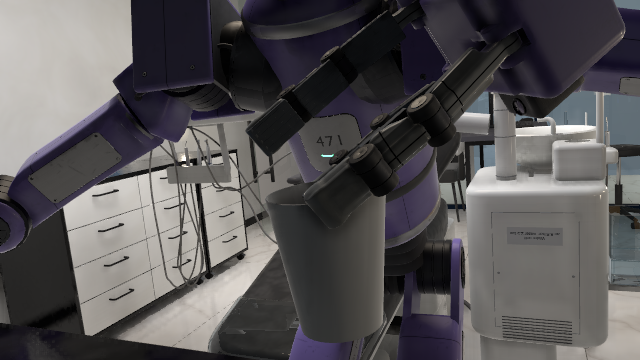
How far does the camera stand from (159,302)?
2.90 m

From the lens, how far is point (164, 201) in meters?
2.80

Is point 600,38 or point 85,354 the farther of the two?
point 85,354

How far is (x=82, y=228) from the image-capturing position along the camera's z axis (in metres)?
2.29

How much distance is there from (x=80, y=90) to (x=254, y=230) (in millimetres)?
1962

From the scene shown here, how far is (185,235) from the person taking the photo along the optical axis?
295.8cm

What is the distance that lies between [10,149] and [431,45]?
2.62 m

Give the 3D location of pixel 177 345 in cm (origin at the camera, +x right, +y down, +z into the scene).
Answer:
(-67.3, 78.2, 233.8)

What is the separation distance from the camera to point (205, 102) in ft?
2.36

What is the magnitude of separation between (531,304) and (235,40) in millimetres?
1151

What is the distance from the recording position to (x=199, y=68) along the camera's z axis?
2.048ft

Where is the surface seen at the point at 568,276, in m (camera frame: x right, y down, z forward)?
(0.671, 0.261, 1.337)

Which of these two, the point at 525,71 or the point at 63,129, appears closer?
the point at 525,71

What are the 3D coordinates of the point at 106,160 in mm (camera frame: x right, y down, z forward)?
(-308, -28, 715)

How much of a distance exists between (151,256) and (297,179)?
1120 millimetres

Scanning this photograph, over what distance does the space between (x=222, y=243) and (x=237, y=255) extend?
0.21m

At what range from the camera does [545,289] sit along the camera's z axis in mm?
1366

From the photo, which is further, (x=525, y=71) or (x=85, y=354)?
(x=85, y=354)

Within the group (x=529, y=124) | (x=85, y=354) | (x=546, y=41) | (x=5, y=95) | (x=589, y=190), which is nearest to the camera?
(x=546, y=41)

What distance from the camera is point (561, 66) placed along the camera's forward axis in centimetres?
24.5

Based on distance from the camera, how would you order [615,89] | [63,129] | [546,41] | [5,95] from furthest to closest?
[63,129], [5,95], [615,89], [546,41]

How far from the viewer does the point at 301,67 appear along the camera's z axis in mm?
613

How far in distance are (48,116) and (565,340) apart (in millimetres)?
2673
